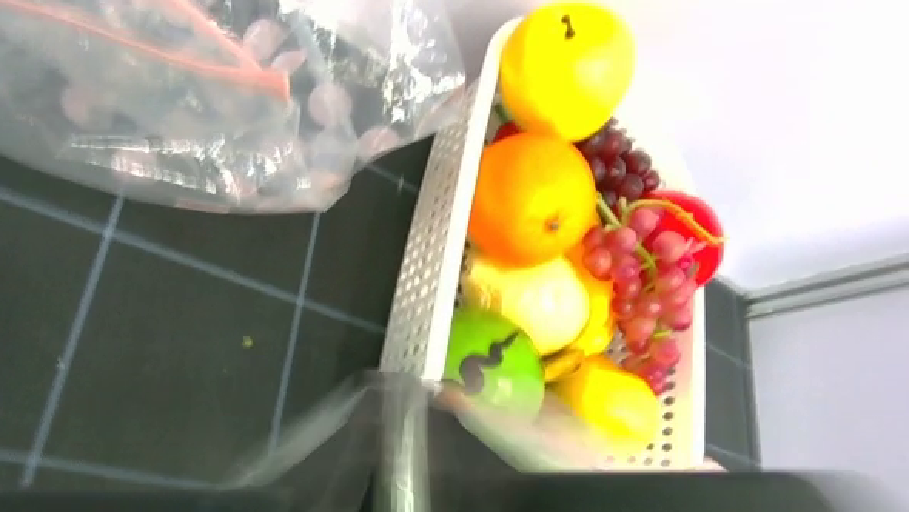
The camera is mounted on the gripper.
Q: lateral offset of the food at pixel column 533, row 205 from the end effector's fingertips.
right 6.6 cm
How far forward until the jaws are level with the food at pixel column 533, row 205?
16.8 cm
